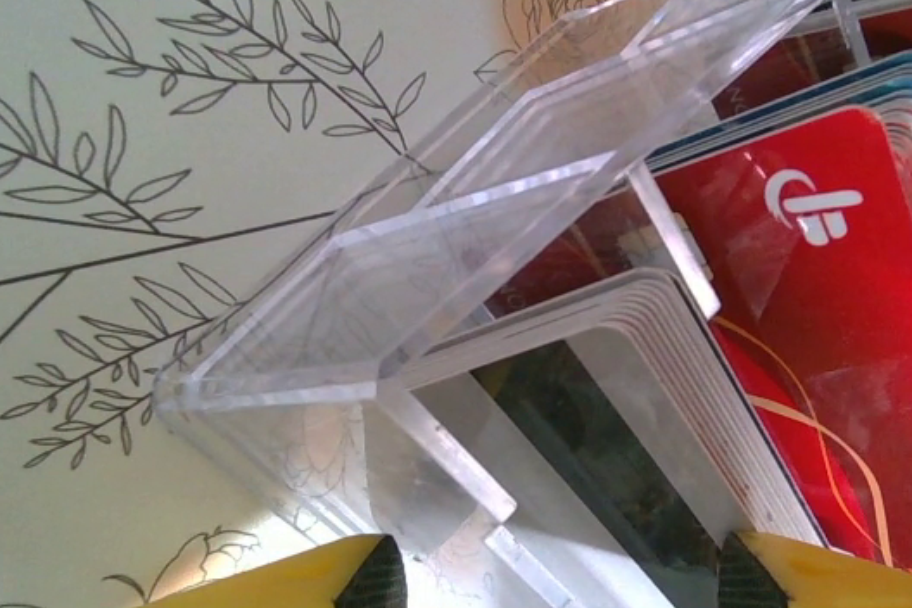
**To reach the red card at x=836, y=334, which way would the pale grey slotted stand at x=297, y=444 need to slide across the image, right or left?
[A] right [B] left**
[A] right

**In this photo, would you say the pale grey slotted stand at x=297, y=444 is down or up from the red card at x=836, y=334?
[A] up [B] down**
[B] down

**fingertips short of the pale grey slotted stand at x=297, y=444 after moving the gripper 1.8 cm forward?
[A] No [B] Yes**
[A] No

